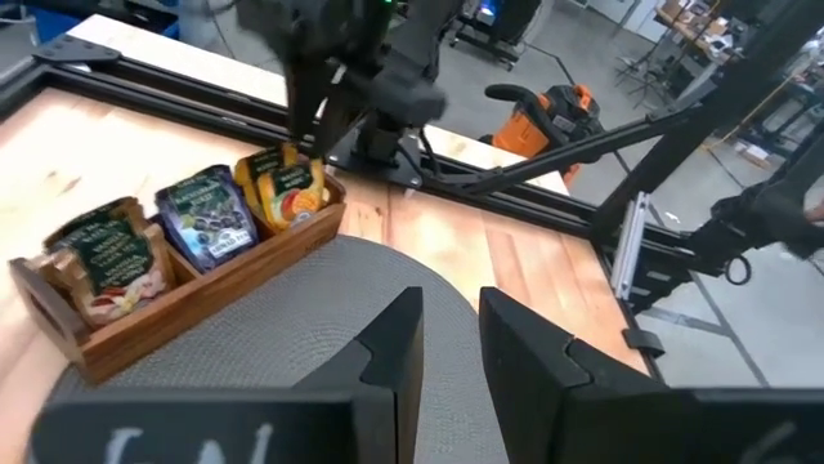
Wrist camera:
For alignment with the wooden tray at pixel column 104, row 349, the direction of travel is left.
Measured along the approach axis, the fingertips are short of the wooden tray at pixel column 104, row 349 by 4.8 inches.
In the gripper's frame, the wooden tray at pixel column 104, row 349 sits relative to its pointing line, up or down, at 4.0 inches down.
